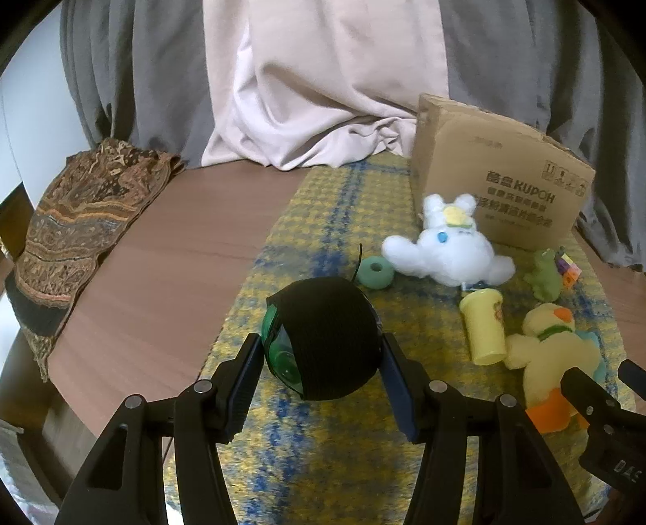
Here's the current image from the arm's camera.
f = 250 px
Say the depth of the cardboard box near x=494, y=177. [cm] 21.8cm or so.
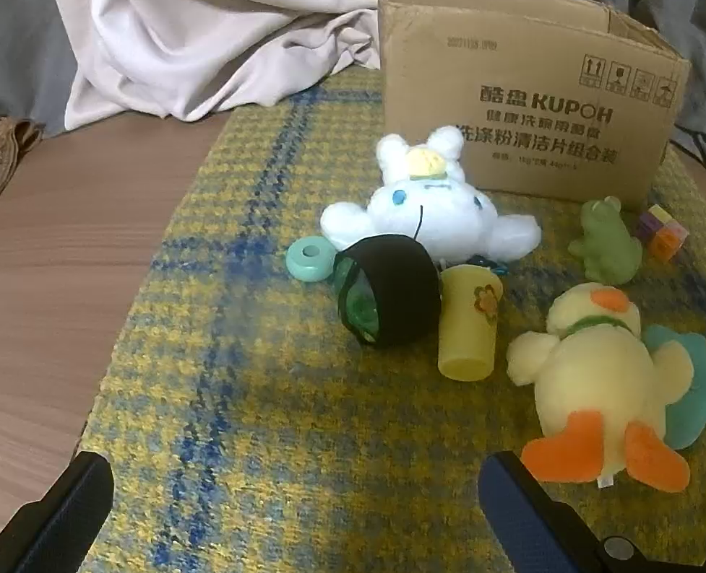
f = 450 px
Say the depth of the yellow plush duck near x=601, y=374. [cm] 17.6cm or so.
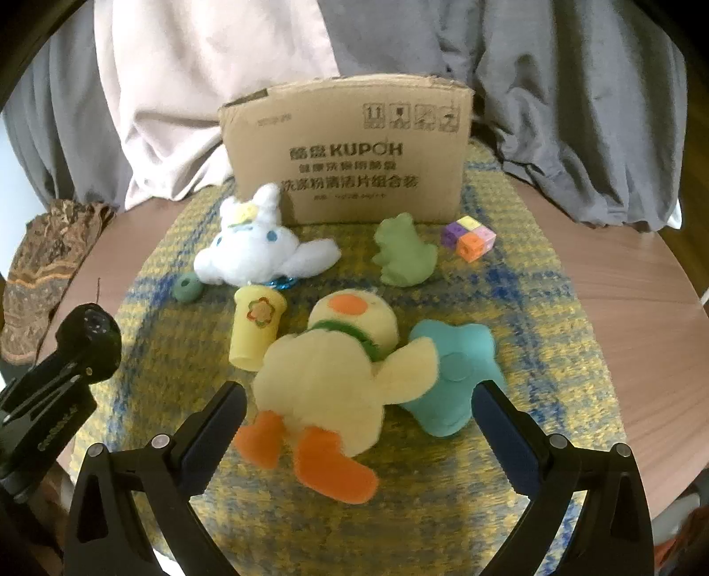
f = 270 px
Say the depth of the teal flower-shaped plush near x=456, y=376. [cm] 15.3cm or so.
